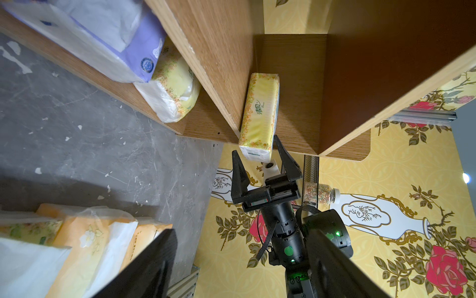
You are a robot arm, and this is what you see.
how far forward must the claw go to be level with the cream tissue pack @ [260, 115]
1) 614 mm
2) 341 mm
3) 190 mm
3)
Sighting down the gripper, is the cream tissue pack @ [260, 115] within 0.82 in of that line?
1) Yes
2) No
2)
